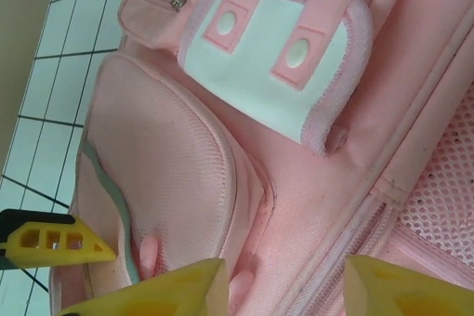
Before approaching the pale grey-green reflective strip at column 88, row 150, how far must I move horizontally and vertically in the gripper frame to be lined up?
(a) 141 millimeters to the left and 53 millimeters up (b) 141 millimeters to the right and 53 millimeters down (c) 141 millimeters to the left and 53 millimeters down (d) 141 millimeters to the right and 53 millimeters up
c
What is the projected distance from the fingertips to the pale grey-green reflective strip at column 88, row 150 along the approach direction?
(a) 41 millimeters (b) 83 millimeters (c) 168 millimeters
c
